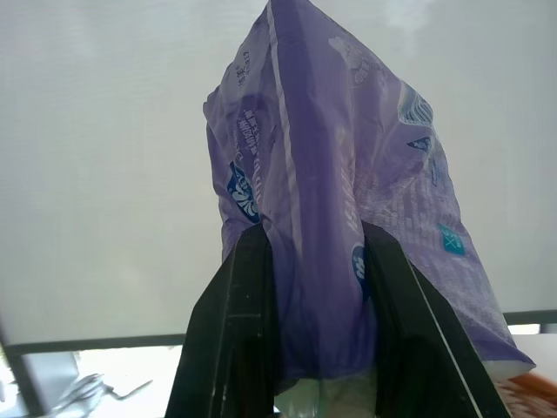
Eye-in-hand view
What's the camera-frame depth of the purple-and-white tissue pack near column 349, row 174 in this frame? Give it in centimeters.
8.0cm
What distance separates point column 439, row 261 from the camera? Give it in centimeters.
11.2cm
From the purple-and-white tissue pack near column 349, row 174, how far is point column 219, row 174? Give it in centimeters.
6.7cm
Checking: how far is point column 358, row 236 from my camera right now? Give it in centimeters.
7.4cm
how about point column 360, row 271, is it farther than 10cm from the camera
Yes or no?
no
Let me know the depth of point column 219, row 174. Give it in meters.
0.135m
